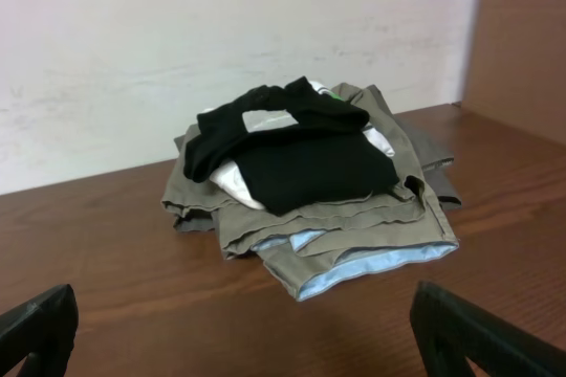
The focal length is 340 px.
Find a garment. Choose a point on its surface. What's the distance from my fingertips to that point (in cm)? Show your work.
Where the fingertips would meet: pixel (240, 311), depth ≈ 9.5 cm
Garment: pixel (294, 158), depth ≈ 34.5 cm
Forward = object depth - fingertip depth = 34.5 - 9.5 = 25.0 cm
Right of the fingertips ≈ 5.4 cm
Down from the fingertips ≈ -6.4 cm
Distance = √(forward² + right² + down²) = √(25.0² + 5.4² + (-6.4)²) = 26.4 cm
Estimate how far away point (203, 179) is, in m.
0.37
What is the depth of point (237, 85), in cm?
58.0
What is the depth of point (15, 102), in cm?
52.7
